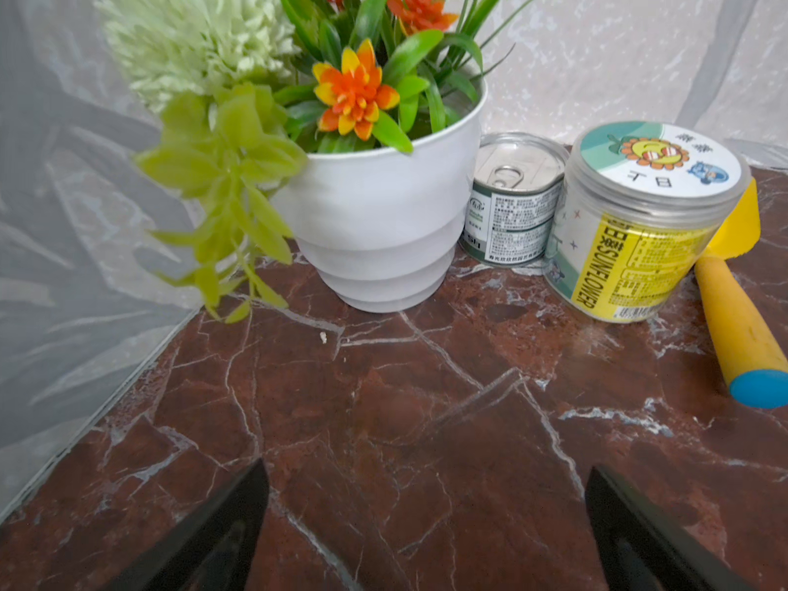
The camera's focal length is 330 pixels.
To be in line with the flower pot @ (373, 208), the fingertips should slide 1 inch to the left.
The approach depth from the fingertips to the flower pot is about 3 inches.
In image space, the end effector points at the flower pot after moving up.
The forward distance from the fingertips along the approach axis to the yellow toy shovel is 2 inches.
